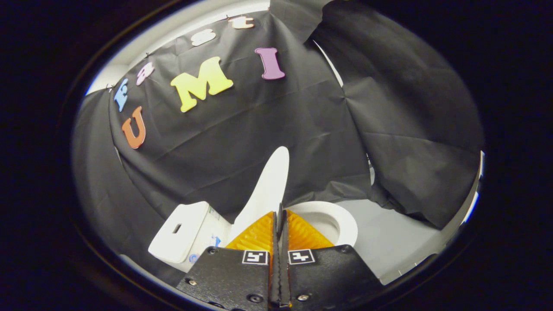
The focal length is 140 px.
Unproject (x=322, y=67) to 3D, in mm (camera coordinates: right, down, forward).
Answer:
(279, -696, 705)

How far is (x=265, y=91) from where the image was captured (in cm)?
80.5

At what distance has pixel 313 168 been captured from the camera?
3.421 feet

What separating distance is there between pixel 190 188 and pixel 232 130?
66.4cm

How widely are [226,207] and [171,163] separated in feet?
2.018

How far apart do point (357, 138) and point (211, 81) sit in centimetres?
108.1

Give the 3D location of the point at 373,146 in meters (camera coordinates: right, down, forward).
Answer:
(0.581, -0.080, 0.731)

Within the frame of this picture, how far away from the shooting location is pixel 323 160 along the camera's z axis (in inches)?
40.19

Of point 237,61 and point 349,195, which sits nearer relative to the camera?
point 237,61

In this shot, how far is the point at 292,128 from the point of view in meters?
0.928

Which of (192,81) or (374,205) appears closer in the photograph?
(192,81)

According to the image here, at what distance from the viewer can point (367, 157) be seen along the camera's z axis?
2.954 feet

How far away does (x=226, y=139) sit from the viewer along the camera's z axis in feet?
2.843

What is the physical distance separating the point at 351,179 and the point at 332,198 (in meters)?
0.245

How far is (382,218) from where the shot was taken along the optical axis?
611 mm

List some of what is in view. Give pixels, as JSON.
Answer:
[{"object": "light grey floor", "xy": [402, 234]}, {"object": "tank", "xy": [180, 230]}]

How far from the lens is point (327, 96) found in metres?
0.801
